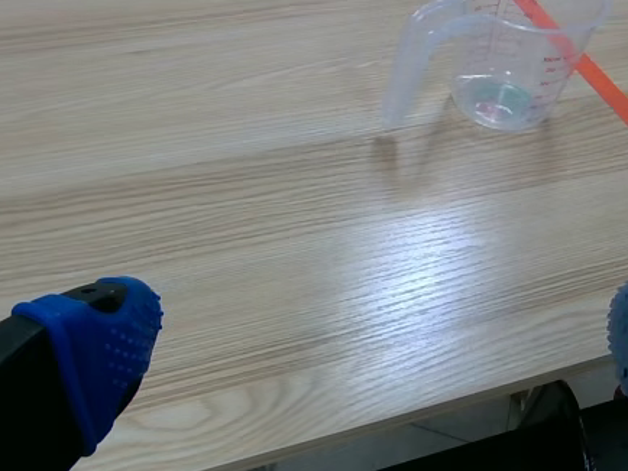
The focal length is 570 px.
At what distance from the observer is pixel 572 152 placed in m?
0.391

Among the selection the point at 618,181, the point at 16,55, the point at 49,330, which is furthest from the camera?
the point at 16,55

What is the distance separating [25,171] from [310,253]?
0.637ft

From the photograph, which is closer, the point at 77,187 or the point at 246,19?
the point at 77,187

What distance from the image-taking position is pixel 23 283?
0.317 m

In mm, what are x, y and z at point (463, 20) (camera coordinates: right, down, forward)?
(90, -128, 346)

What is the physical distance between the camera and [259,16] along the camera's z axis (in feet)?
1.631

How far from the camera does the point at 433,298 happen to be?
312 millimetres

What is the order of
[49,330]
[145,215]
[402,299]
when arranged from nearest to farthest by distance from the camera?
[49,330] < [402,299] < [145,215]

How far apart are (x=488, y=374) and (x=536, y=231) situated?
0.107 m

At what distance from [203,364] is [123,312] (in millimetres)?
192

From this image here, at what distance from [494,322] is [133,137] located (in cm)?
26.4

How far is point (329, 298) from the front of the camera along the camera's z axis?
1.024 feet

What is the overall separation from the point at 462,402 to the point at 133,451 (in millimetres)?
159

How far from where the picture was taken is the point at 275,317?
0.998 feet

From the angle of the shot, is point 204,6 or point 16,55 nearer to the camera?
point 16,55

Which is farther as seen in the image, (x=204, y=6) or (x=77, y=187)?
(x=204, y=6)

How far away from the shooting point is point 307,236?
0.341m

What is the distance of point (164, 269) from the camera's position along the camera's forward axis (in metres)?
0.324

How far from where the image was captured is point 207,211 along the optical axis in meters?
0.353

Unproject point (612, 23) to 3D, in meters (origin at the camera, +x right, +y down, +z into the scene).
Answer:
(0.262, -0.186, 0.498)

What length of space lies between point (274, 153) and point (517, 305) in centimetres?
18.5

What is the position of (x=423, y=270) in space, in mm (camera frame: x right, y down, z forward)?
(63, 21, 324)
